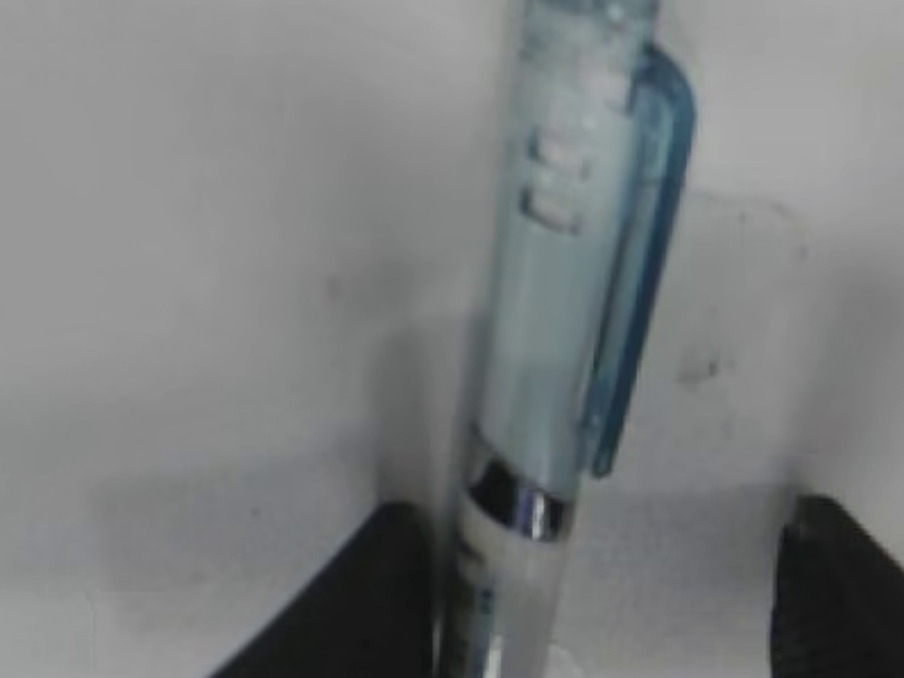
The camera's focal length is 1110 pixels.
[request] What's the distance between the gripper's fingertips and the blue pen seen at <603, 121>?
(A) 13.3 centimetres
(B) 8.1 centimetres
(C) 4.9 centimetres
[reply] C
